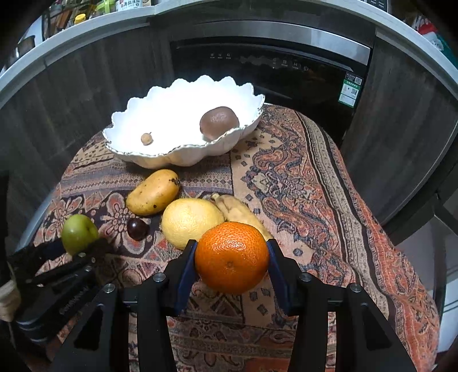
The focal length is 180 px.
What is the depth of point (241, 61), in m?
0.384
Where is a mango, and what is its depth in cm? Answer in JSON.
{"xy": [153, 191], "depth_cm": 19.6}
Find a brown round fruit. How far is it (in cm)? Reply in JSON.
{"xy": [219, 120], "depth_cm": 25.5}
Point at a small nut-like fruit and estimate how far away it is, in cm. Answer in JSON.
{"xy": [146, 138], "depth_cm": 28.3}
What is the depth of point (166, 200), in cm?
20.4
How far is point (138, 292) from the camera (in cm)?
6.2
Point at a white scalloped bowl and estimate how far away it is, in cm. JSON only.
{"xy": [172, 158], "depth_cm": 20.2}
